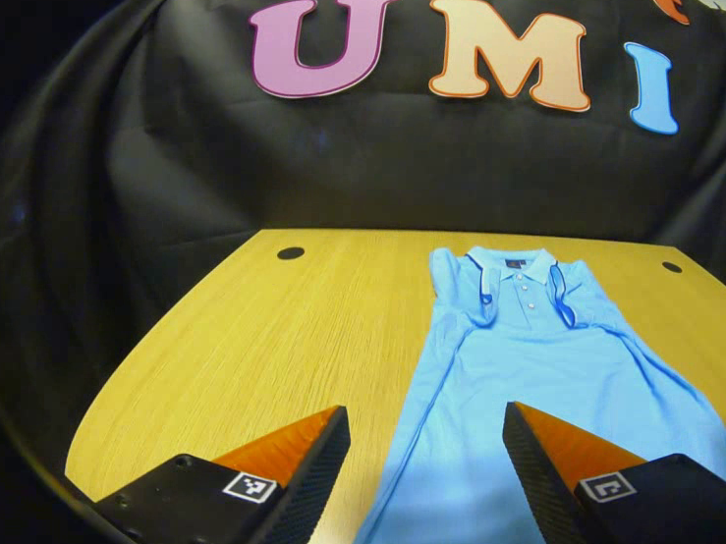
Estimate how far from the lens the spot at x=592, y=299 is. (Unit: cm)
Around 35.8 cm.

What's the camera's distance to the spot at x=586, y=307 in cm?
Around 34.1 cm.

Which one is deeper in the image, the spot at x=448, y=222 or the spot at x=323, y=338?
The spot at x=448, y=222.

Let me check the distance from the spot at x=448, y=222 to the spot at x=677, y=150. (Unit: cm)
Around 62.7 cm.

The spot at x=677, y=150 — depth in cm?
Around 39.9 cm.

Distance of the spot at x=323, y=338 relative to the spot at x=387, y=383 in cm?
Around 10.6 cm.

